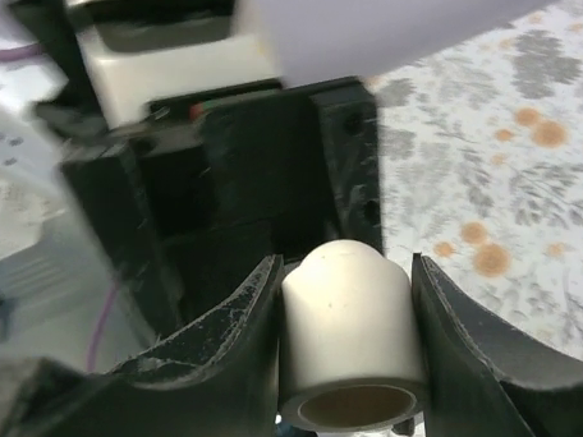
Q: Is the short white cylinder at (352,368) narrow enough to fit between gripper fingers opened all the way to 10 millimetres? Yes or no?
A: no
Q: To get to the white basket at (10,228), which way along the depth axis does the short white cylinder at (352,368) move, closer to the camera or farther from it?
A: farther
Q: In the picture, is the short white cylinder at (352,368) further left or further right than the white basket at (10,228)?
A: right
